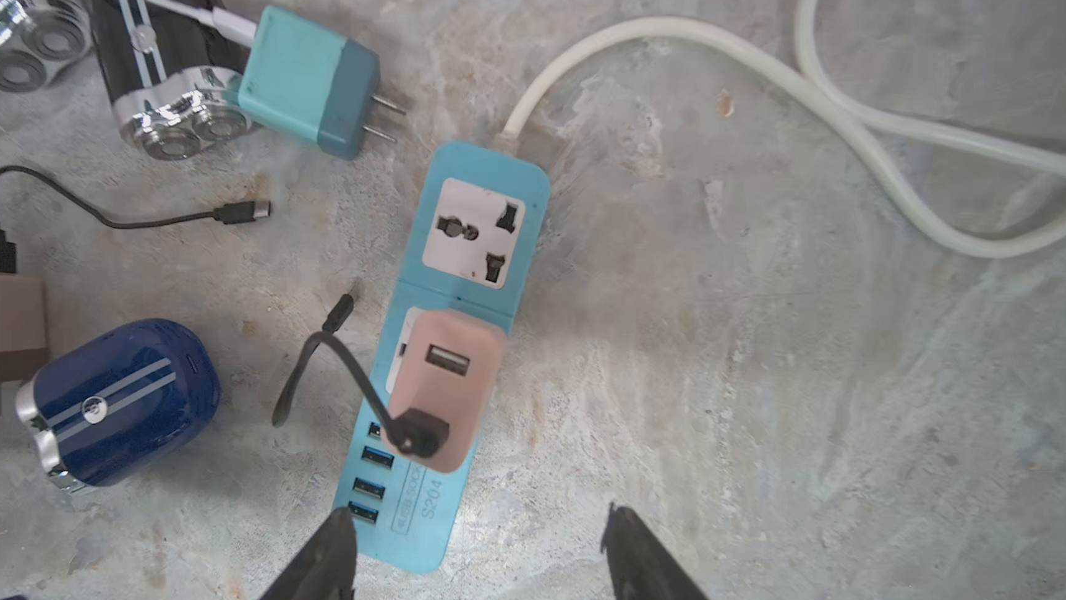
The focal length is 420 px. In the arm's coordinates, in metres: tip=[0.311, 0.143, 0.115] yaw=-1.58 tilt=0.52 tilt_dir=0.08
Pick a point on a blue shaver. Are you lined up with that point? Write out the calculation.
Blue shaver: pixel (116, 403)
Spot straight below the gripper: (492, 417)
Gap right in the image ~ -0.154 m
Gap up in the image ~ 0.010 m
Image right, in the arm's axes = (cos(yaw), sin(yaw)) = (cos(-1.58), sin(-1.58)) = (-0.009, -1.000)
Image up, in the arm's axes = (-sin(yaw), cos(yaw)) = (1.000, -0.009)
Move = gap right * image right + gap up * image up = -0.154 * (-0.009, -1.000) + 0.010 * (1.000, -0.009) = (0.011, 0.154) m
Goal = tip + move = (0.311, 0.143) + (0.011, 0.154) = (0.322, 0.297) m
Length of the move = sqrt(0.011**2 + 0.154**2) = 0.154 m
Lined up (within 0.02 m)? 0.154 >= 0.02, so no
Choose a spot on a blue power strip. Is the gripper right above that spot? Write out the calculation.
Blue power strip: pixel (400, 499)
Spot straight below the gripper: (492, 417)
Gap right in the image ~ -0.036 m
Gap up in the image ~ -0.024 m
Image right, in the arm's axes = (cos(yaw), sin(yaw)) = (cos(-1.58), sin(-1.58)) = (-0.009, -1.000)
Image up, in the arm's axes = (-sin(yaw), cos(yaw)) = (1.000, -0.009)
Move = gap right * image right + gap up * image up = -0.036 * (-0.009, -1.000) + (-0.024) * (1.000, -0.009) = (-0.024, 0.036) m
Goal = tip + move = (0.311, 0.143) + (-0.024, 0.036) = (0.287, 0.179) m
Length of the move = sqrt((-0.024)**2 + 0.036**2) = 0.043 m
Lined up (within 0.02 m)? 0.043 >= 0.02, so no
